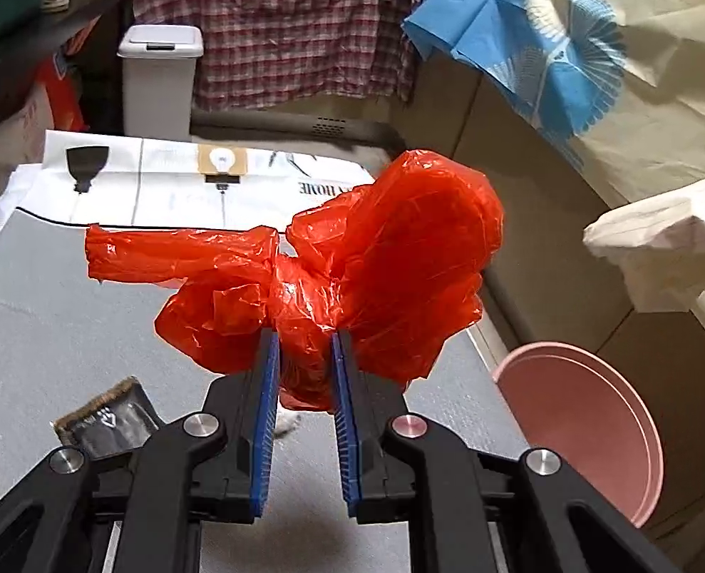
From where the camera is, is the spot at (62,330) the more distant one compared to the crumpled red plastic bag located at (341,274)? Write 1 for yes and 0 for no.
1
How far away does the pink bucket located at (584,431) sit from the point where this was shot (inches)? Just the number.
19.9
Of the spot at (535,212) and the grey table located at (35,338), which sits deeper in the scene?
spot at (535,212)
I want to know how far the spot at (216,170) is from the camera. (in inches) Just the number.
18.5
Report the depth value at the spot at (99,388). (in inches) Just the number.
10.6
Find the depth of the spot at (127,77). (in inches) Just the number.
31.2
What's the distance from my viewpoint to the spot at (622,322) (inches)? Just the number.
22.6
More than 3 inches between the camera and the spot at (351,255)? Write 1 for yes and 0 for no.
1
